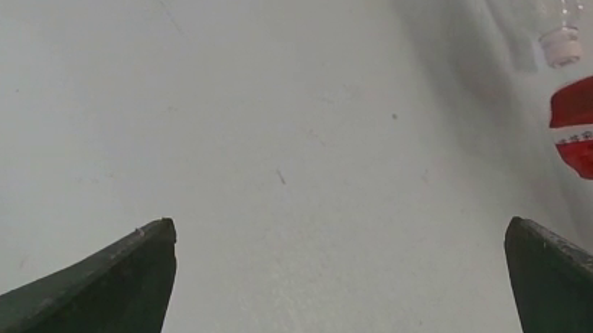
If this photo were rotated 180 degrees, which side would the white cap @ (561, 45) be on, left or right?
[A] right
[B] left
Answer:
B
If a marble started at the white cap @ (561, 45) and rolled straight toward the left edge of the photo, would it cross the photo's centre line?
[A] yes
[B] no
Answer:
A
